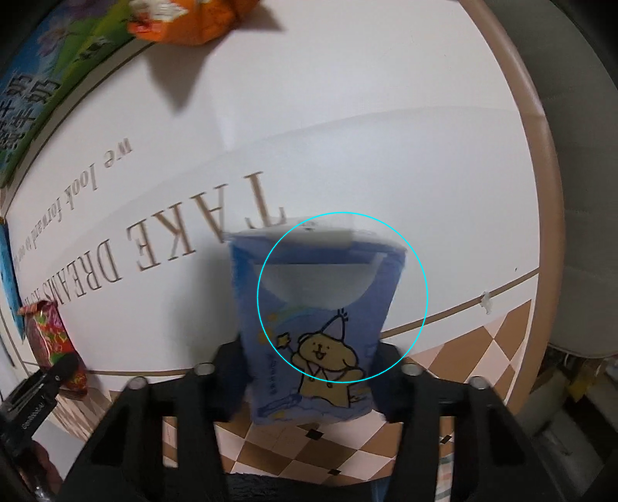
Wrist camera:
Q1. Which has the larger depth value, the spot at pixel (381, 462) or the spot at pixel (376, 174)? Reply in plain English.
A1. Of the spot at pixel (381, 462) and the spot at pixel (376, 174), the one farther from the camera is the spot at pixel (381, 462).

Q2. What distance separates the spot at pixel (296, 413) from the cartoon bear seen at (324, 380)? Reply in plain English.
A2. Between the spot at pixel (296, 413) and the cartoon bear seen at (324, 380), the distance is 22 mm.

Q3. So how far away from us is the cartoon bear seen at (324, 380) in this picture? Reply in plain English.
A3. Along the camera's viewing axis, the cartoon bear seen at (324, 380) is 87 mm out.

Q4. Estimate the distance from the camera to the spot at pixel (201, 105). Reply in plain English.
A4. From the viewpoint of this photo, the spot at pixel (201, 105) is 70 mm away.

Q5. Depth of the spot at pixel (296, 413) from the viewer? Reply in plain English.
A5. The spot at pixel (296, 413) is at a depth of 89 mm.

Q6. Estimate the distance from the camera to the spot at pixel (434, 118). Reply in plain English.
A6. From where the picture was taken, the spot at pixel (434, 118) is about 73 mm away.

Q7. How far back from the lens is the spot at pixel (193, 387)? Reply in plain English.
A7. From the lens, the spot at pixel (193, 387) is about 63 mm away.

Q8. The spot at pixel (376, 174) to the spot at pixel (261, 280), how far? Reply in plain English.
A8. The segment joining the spot at pixel (376, 174) and the spot at pixel (261, 280) has a length of 54 mm.

